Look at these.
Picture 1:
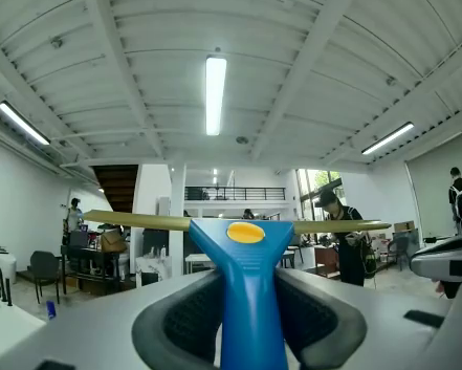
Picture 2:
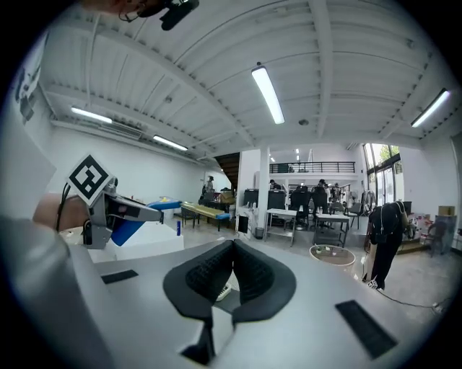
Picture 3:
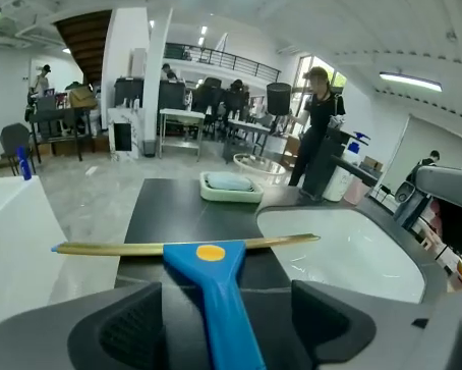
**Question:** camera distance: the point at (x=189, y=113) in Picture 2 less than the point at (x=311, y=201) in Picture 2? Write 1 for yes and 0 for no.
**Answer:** 1

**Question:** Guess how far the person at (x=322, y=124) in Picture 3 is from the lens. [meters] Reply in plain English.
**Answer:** The camera is 1.5 m from the person at (x=322, y=124) in Picture 3.

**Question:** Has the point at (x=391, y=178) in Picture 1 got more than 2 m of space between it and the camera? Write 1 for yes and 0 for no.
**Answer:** 1

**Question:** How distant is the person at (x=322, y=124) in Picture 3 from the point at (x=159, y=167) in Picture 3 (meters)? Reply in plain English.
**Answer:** ~2.3 m

